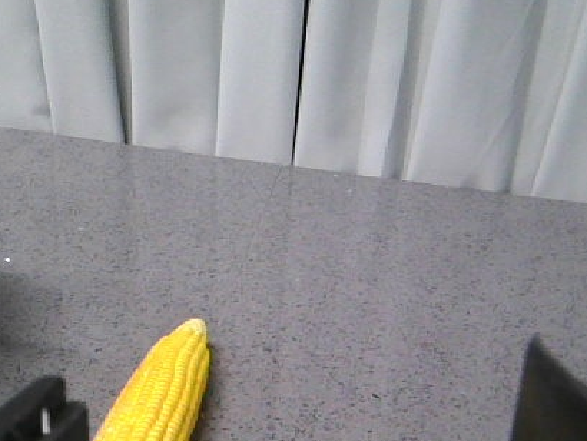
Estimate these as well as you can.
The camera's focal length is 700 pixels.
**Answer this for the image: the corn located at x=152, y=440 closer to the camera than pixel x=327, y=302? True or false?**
True.

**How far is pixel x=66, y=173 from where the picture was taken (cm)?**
Somewhere near 73.9 cm.

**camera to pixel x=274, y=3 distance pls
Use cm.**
71.3 cm from the camera.

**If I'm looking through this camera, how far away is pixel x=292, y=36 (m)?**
I'd say 0.728 m.

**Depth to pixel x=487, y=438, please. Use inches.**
The depth is 18.0 in.

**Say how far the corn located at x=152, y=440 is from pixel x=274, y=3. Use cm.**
~48.0 cm

